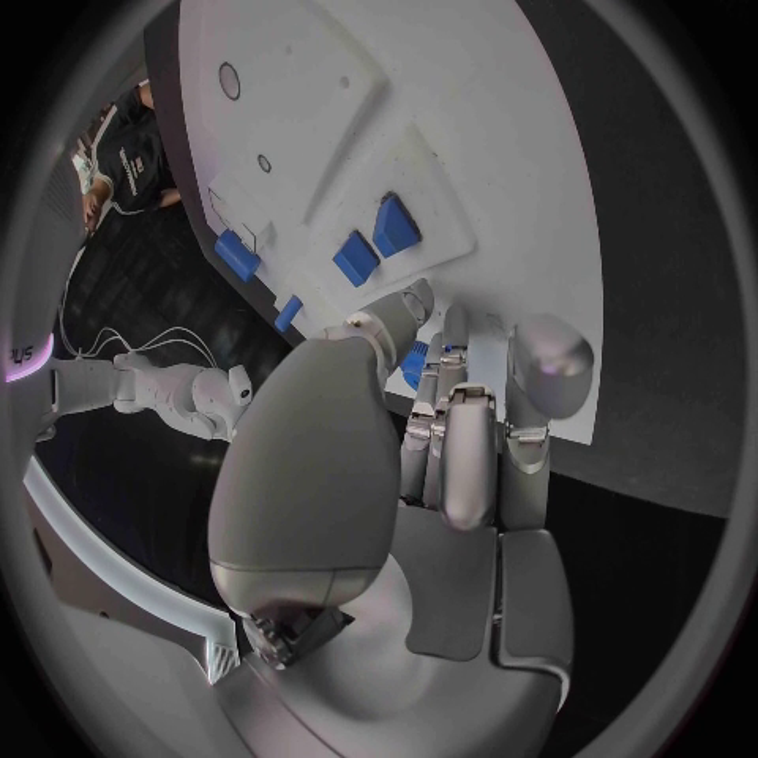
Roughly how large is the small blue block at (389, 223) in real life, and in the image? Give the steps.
True size ≈ 1.9 cm
Edge pixels: (381, 206), (402, 249)
Size in pixels = √((402 - 381)² + (249 - 206)²) = 48 px
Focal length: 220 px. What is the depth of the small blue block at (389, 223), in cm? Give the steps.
Distance from the camera = focal length · true size / size in pixels = 220 · 1.9 / 48 = 8.7 cm
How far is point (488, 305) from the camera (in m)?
0.11
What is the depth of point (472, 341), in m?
0.14
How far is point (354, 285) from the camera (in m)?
0.13
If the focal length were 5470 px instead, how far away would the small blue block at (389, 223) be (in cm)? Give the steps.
Distance from the camera = focal length · true size / size in pixels = 5470 · 1.9 / 48 = 216.5 cm
